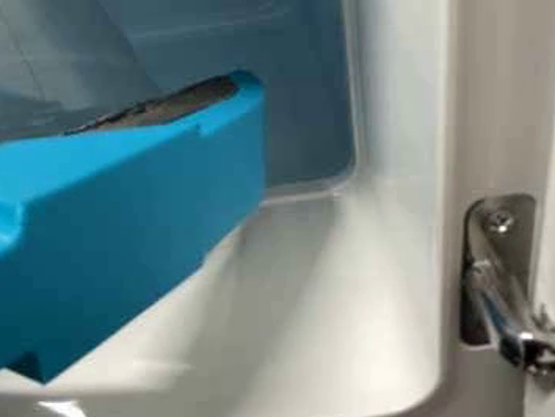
The surface at (171,333) — depth?
A) 174 mm
B) 374 mm
C) 255 mm
A) 174 mm
what is distance between the surface at (452,181) and the surface at (472,123)
12 mm
Which is the far one, the surface at (472,123) or the surface at (403,210)?
A) the surface at (403,210)
B) the surface at (472,123)
A) the surface at (403,210)
So how far away from us is the surface at (463,337) in this picture?
A) 138 mm
B) 73 mm
C) 493 mm
D) 261 mm
A) 138 mm
Less than 200 mm from the camera: is that where the surface at (452,181) is?
A) Yes
B) No
A) Yes
Check if the surface at (141,413) is closer to camera than the surface at (446,206).
A) No
B) Yes
A) No
